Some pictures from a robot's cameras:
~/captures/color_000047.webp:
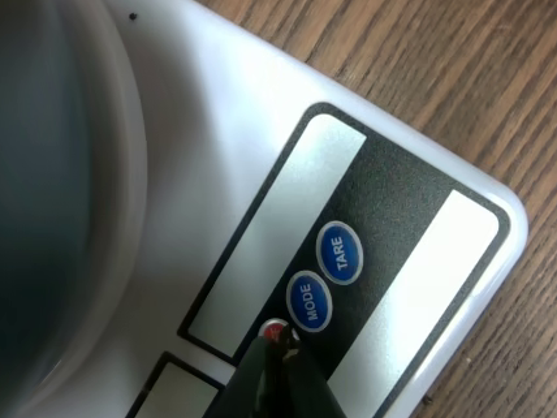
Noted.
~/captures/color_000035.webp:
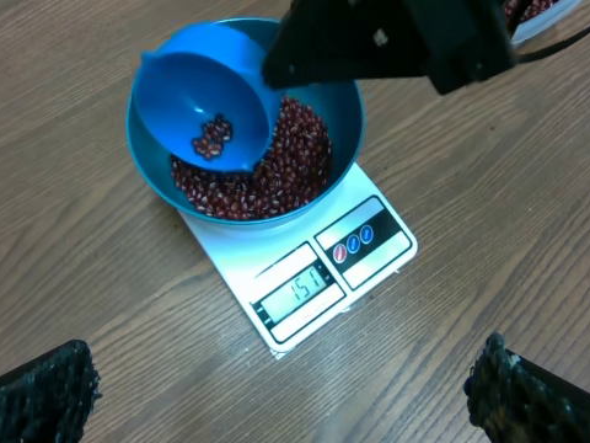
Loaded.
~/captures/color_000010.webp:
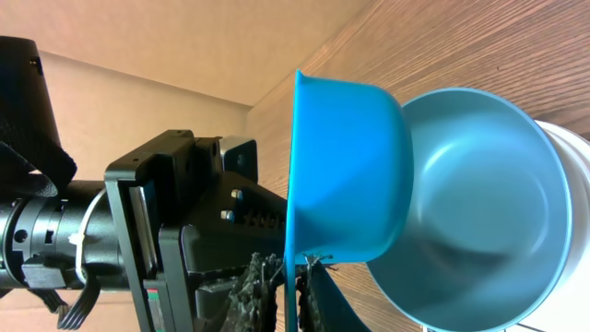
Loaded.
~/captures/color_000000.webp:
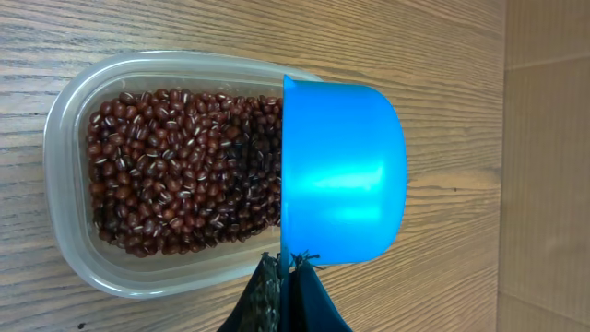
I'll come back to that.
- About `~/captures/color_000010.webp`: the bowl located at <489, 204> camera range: 244mm.
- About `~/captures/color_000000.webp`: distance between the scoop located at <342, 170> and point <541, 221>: 526mm.
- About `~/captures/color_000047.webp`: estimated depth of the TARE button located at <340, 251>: 103mm.
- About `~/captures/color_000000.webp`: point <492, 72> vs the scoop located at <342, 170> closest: The scoop located at <342, 170>.
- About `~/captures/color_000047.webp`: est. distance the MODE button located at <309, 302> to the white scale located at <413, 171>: 41mm.
